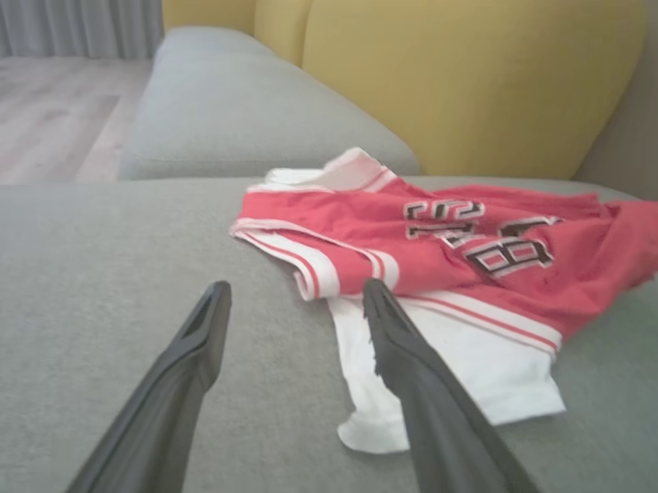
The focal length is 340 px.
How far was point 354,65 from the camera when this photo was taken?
1041 millimetres

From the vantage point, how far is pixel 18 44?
264.2cm

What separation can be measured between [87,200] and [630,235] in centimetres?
44.1

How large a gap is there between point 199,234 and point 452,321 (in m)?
0.207

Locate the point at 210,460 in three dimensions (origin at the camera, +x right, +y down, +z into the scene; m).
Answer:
(-0.054, 0.099, 0.143)

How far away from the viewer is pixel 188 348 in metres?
0.074

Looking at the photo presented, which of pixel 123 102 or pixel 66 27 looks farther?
pixel 66 27

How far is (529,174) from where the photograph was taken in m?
0.697

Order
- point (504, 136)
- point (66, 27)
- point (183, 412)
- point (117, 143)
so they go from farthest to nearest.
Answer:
point (66, 27)
point (117, 143)
point (504, 136)
point (183, 412)

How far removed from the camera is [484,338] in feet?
0.727

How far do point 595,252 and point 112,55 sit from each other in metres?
3.945

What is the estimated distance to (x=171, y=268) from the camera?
9.29 inches

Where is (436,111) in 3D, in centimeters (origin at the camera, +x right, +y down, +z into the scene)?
(21.8, -27.5, 71.7)

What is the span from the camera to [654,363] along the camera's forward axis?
0.244 meters

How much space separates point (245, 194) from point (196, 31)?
218.6 centimetres

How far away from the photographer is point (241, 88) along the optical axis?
30.95 inches

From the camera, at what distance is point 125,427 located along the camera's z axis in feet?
0.181

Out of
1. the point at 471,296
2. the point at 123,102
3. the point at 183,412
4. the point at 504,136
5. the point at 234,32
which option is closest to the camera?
the point at 183,412

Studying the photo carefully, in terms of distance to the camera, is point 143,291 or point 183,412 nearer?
point 183,412

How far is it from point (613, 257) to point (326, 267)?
7.56 inches

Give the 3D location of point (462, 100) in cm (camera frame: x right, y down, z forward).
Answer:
(24.6, -27.0, 65.5)

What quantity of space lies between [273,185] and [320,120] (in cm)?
36.3

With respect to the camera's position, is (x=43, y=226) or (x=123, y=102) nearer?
(x=43, y=226)
